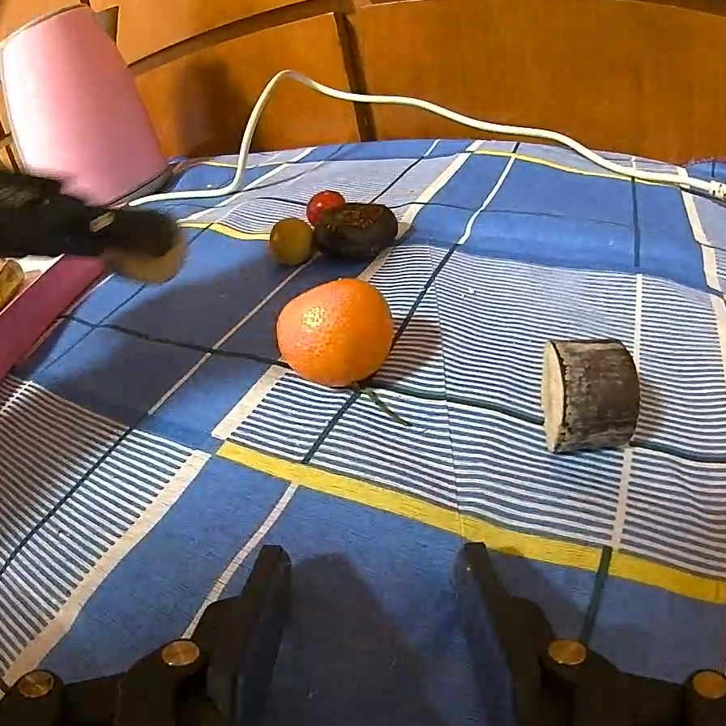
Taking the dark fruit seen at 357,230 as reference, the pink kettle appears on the left side in the photo.
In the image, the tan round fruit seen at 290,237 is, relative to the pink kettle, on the right.
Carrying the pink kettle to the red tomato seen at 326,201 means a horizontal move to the right in the frame.
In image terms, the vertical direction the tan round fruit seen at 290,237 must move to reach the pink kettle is up.
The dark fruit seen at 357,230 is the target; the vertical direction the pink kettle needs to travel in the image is down.
